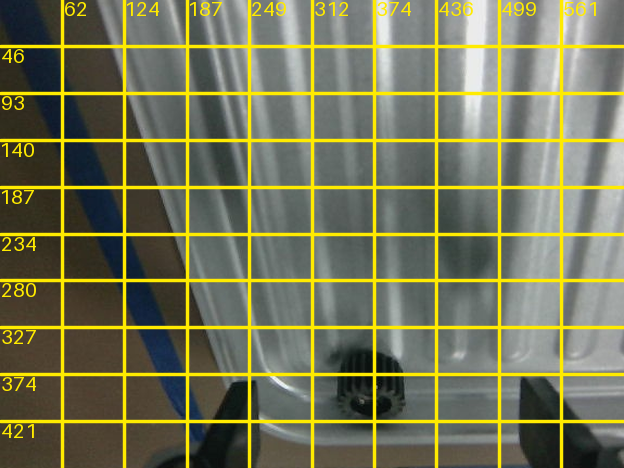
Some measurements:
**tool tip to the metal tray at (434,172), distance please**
The gap between the jaw tips and the metal tray at (434,172) is about 0.076 metres.

